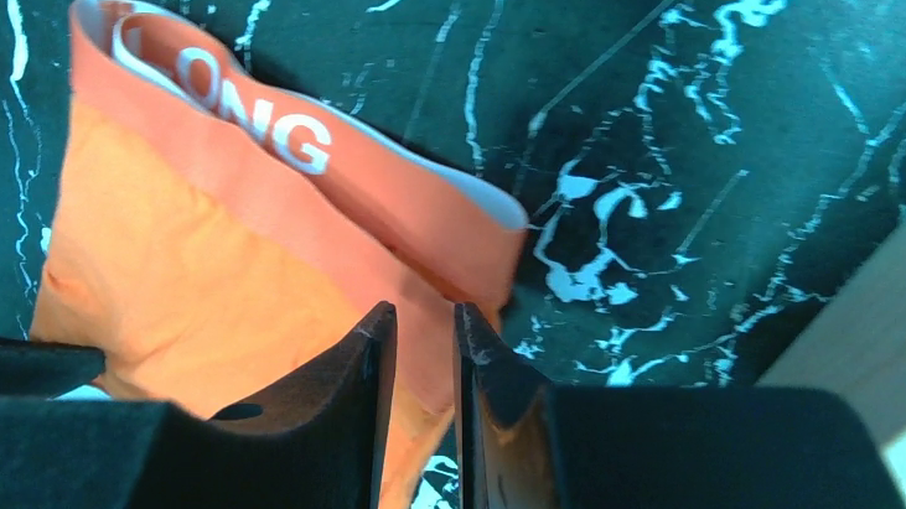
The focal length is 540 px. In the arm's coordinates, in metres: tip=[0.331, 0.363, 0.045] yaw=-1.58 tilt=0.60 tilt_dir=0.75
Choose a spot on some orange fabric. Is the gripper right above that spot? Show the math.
Orange fabric: at (253, 218)
Going straight down, the gripper lands at: (442, 289)
Gap right in the picture ≈ -0.068 m
Gap up in the picture ≈ 0.012 m
Picture right, in the arm's axes = (cos(yaw), sin(yaw)) = (cos(-1.58), sin(-1.58)) = (-0.009, -1.000)
Picture up, in the arm's axes = (-sin(yaw), cos(yaw)) = (1.000, -0.009)
Move = gap right × picture right + gap up × picture up = -0.068 × (-0.009, -1.000) + 0.012 × (1.000, -0.009) = (0.013, 0.068) m
Target = tip + move = (0.331, 0.363) + (0.013, 0.068) = (0.344, 0.431) m
Distance to move = √(0.013² + 0.068²) = 0.069 m
Lined up (within 0.02 m)? 0.069 ≥ 0.02, so no
